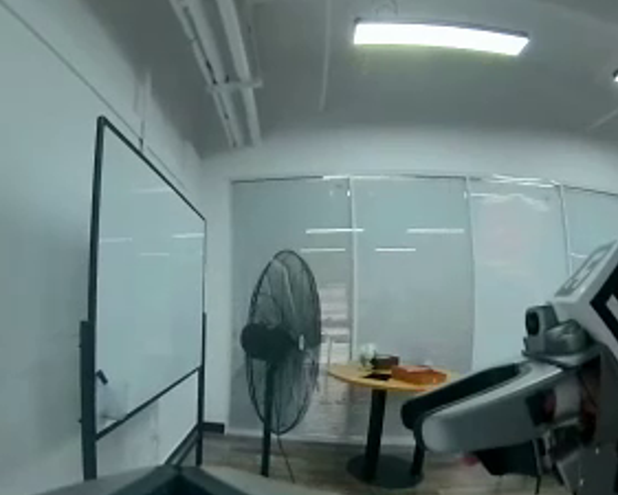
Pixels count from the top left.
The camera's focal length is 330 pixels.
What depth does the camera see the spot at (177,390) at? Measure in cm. Depth: 205 centimeters.
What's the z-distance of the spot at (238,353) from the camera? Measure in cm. The depth is 273 centimeters.
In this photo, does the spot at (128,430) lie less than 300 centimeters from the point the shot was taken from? yes
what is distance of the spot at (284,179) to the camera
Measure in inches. 120 inches from the camera.
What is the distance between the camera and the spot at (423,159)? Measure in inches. Approximately 125 inches.
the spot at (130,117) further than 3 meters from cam no
